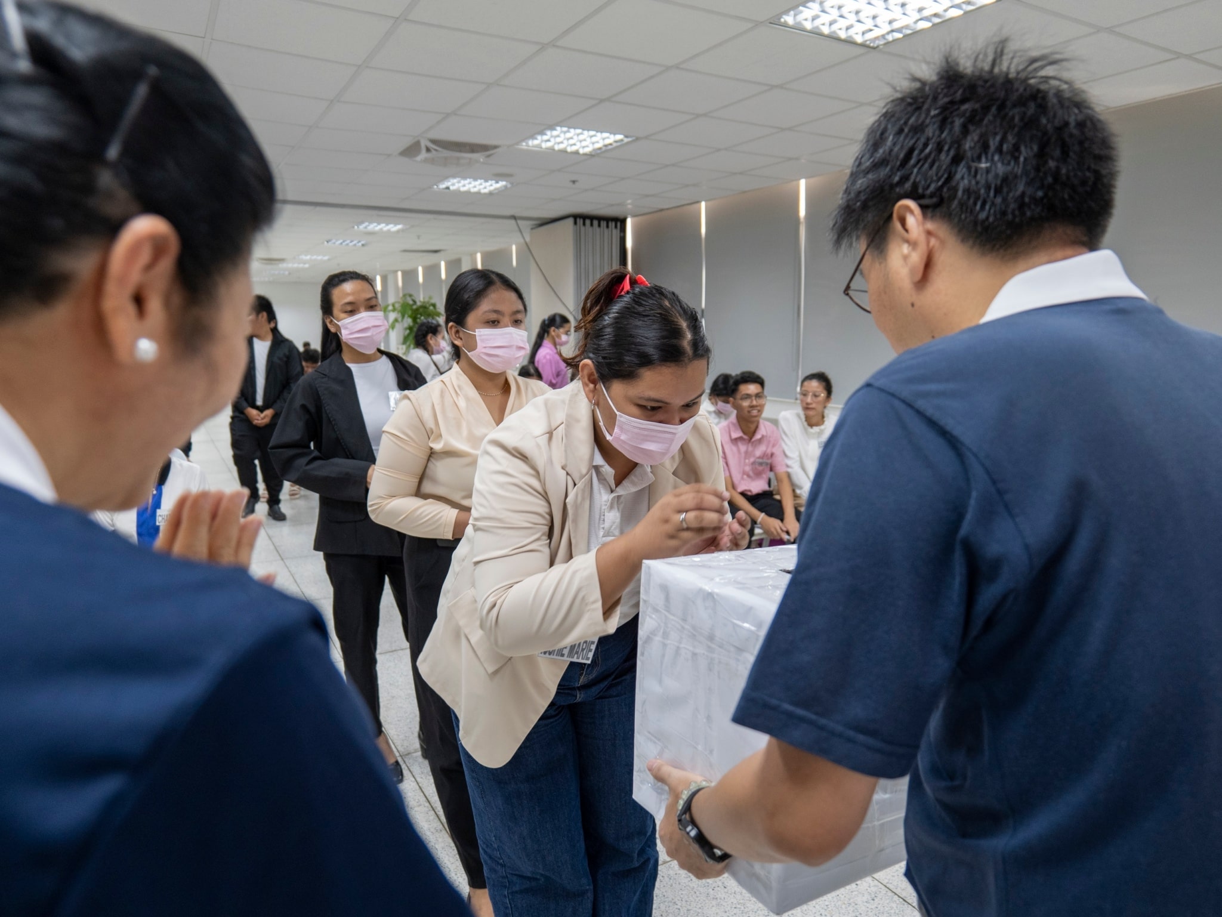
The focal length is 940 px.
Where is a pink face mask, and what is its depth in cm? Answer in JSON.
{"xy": [644, 435], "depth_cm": 124.4}
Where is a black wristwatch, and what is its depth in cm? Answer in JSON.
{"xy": [693, 828], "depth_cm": 90.2}
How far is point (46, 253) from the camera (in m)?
0.525
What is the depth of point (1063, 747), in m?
0.712
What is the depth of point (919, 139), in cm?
79.3
